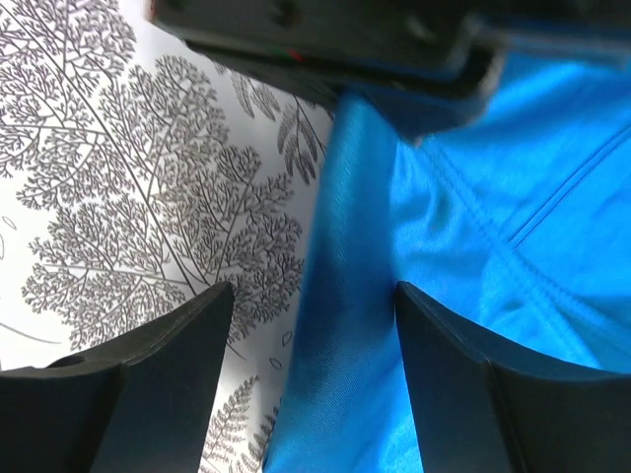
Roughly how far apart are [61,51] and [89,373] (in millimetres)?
121

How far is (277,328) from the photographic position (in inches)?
6.29

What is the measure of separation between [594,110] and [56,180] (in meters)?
0.206

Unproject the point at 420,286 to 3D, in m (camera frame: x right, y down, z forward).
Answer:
(0.042, 0.018, 0.157)

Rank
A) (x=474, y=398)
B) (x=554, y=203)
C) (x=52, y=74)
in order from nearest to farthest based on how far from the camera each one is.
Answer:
(x=474, y=398)
(x=52, y=74)
(x=554, y=203)

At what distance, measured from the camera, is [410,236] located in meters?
0.151

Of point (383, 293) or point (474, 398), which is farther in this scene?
point (383, 293)

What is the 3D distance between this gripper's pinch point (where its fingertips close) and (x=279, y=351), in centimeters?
3.3

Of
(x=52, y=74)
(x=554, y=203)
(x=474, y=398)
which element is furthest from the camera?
(x=554, y=203)

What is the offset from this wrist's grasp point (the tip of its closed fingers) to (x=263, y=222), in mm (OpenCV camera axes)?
(-19, -26, 1)

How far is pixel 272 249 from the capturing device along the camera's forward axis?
0.153m

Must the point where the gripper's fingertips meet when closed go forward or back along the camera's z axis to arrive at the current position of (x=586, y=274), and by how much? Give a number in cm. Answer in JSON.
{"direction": "forward", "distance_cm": 2.1}

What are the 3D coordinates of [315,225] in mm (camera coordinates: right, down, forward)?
(0, -5, 130)

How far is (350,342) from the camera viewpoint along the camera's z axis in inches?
5.54

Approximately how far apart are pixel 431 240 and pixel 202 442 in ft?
0.350

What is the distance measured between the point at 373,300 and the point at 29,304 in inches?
5.09

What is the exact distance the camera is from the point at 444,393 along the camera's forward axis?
92mm

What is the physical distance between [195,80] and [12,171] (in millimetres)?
72

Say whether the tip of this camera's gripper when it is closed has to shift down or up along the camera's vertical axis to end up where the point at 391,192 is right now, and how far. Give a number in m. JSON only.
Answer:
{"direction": "up", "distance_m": 0.037}

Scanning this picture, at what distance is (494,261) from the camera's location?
6.31 inches

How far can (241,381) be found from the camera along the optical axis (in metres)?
0.163

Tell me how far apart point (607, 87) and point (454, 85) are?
5.49 inches

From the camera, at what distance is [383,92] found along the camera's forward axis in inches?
2.49

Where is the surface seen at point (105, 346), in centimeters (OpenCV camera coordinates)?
(-4.7, 2.3, 8.5)

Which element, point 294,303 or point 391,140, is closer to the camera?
point 391,140

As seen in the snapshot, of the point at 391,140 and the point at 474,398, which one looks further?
the point at 391,140

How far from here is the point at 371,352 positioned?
0.147m
